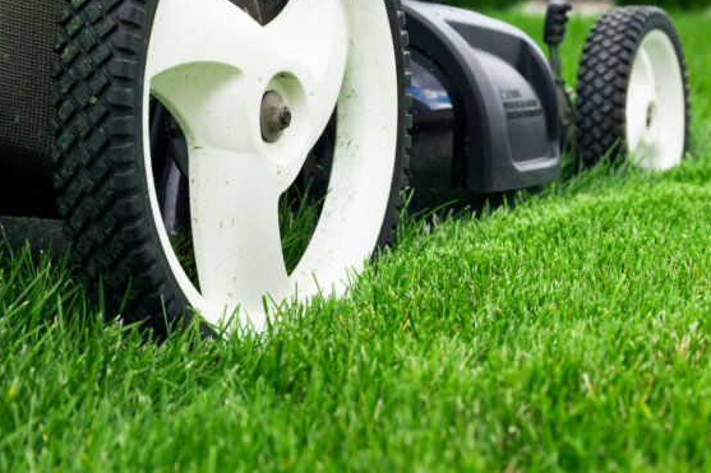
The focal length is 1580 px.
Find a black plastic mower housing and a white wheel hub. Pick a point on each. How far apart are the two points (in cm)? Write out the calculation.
Black plastic mower housing: at (485, 98), depth ≈ 157.1 cm
White wheel hub: at (656, 105), depth ≈ 196.9 cm
Difference in the image plane ≈ 21.5 cm
Depth difference = 196.9 - 157.1 = 39.8 cm
Total distance = √(difference in the image plane² + depth difference²) = √(21.5² + 39.8²) = 45.2 cm
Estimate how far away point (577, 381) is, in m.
1.193
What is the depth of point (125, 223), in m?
1.179
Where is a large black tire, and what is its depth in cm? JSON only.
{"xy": [615, 80], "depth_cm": 181.2}
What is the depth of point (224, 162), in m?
1.262
